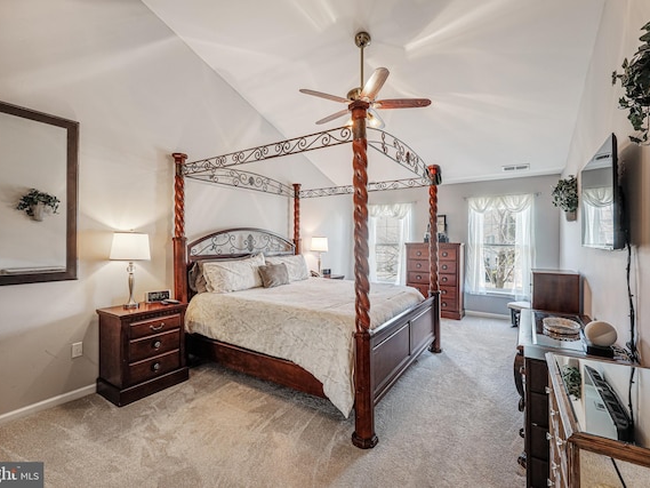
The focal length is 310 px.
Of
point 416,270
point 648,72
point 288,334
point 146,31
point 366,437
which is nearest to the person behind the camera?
point 648,72

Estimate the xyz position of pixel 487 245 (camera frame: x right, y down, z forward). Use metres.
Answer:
(2.99, 0.02, 5.70)

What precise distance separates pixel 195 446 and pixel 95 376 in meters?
1.56

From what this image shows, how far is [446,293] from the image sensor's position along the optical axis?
5623 mm

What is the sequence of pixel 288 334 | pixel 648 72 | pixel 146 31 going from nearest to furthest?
pixel 648 72 < pixel 288 334 < pixel 146 31

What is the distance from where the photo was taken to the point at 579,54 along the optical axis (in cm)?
271

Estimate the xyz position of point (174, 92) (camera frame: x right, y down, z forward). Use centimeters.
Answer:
(-175, -177, 366)

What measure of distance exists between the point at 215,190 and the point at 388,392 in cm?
325

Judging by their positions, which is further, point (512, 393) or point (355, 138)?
point (512, 393)

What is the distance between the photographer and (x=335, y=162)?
5.82m

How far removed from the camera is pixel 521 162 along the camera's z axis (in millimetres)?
4846

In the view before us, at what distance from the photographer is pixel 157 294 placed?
3.31 metres

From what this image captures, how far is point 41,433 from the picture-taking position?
239 cm

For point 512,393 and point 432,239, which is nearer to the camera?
point 512,393

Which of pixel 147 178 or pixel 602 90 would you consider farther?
pixel 147 178

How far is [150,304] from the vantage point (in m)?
3.25

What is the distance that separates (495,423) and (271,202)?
159 inches

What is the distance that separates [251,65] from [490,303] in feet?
17.9

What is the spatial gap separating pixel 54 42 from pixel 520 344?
4.36 m

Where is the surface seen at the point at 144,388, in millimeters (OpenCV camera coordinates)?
(-1661, 1327, 2906)

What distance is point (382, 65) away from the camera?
335cm

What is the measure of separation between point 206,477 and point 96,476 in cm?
68

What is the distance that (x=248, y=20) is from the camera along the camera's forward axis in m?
3.17
